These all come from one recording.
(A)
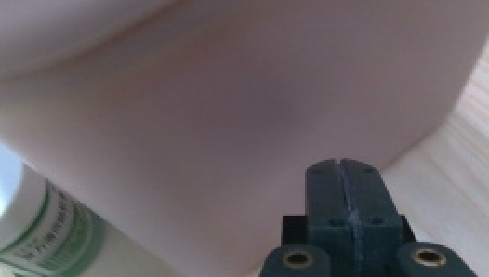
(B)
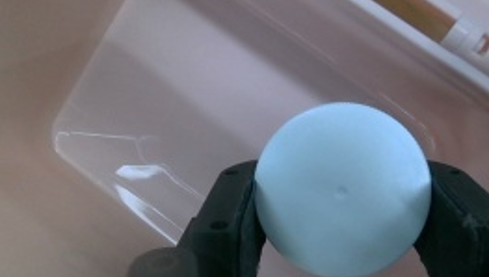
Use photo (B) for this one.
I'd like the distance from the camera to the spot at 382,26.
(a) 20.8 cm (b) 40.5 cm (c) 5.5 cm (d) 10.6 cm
(d)
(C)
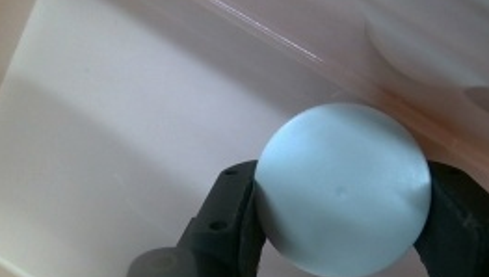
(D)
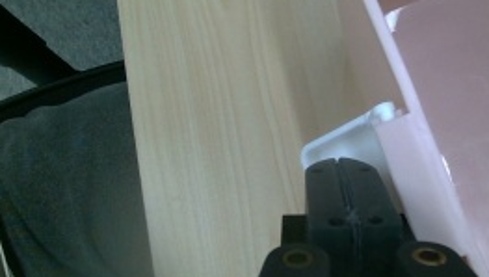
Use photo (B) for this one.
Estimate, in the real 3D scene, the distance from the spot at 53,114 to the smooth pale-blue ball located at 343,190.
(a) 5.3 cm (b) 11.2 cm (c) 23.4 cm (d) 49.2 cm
(c)
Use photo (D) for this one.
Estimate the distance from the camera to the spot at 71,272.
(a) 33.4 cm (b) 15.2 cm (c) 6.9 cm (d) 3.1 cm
(a)
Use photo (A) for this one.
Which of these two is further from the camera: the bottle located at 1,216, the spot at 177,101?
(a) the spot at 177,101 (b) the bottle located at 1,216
(b)
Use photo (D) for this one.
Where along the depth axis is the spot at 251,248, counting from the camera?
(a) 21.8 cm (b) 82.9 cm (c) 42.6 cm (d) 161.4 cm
(a)
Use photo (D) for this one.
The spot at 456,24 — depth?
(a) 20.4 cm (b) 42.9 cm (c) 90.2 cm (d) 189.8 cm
(a)
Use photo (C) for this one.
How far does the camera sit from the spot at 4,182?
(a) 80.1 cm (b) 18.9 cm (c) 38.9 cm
(b)
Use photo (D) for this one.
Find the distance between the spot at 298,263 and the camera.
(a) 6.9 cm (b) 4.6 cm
(a)
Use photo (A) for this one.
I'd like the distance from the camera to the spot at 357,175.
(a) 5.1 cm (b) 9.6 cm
(b)
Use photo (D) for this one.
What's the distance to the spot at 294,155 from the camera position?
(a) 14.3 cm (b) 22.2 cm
(b)
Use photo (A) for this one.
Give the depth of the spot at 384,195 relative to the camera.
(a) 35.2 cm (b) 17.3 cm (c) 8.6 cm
(c)
